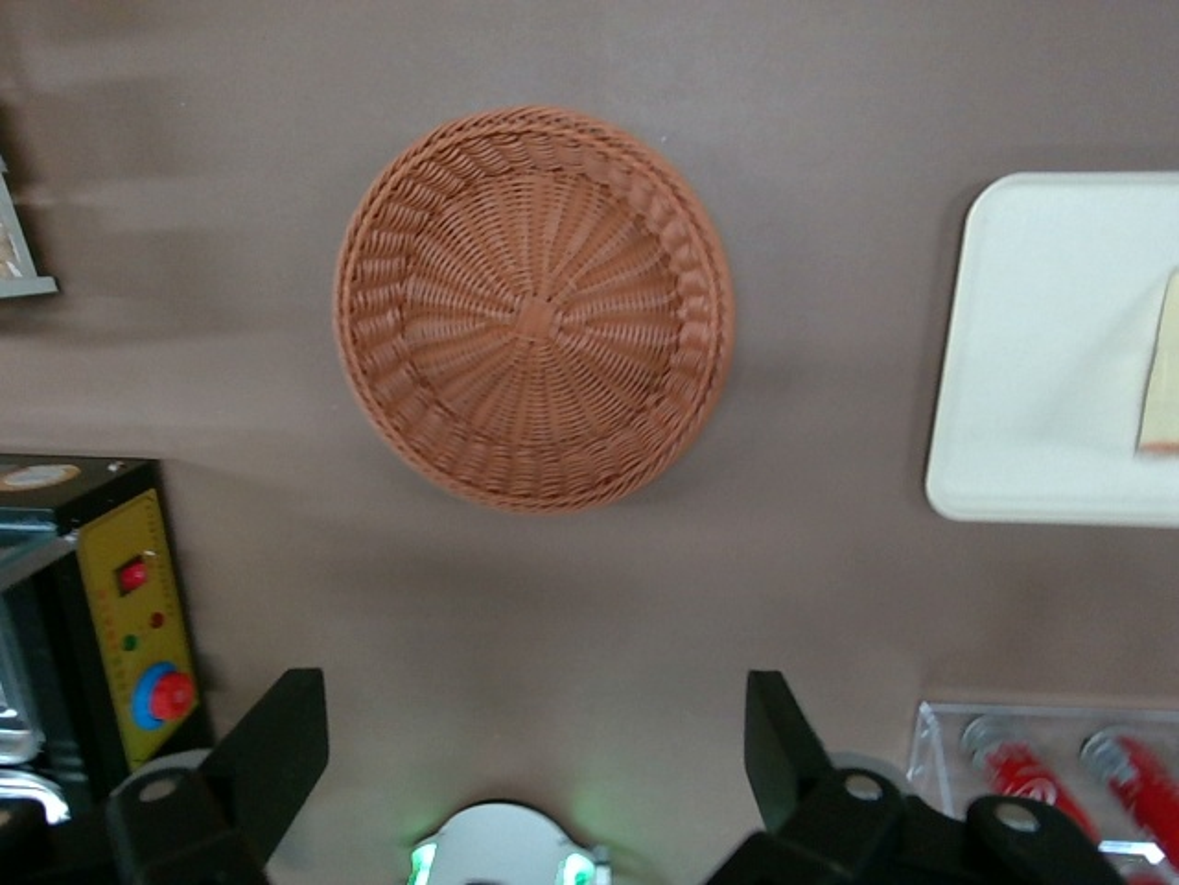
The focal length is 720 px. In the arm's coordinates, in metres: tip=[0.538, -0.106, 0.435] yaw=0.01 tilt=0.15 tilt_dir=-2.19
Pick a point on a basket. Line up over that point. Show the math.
Basket: pixel (535, 294)
Spot straight below the gripper: (623, 366)
Error right in the picture ≈ -0.068 m
Error up in the picture ≈ 0.057 m
Picture right, in the arm's axes = (cos(yaw), sin(yaw)) = (cos(0.01), sin(0.01)) = (1.000, 0.010)
Picture up, in the arm's axes = (-sin(yaw), cos(yaw)) = (-0.010, 1.000)
Move = error right * picture right + error up * picture up = -0.068 * (1.000, 0.010) + 0.057 * (-0.010, 1.000) = (-0.069, 0.056) m
Goal = tip + move = (0.538, -0.106) + (-0.069, 0.056) = (0.469, -0.050) m
Length of the move = sqrt((-0.069)^2 + 0.056^2) = 0.089 m
Already lined up (within 0.02 m)? 0.089 >= 0.02, so no
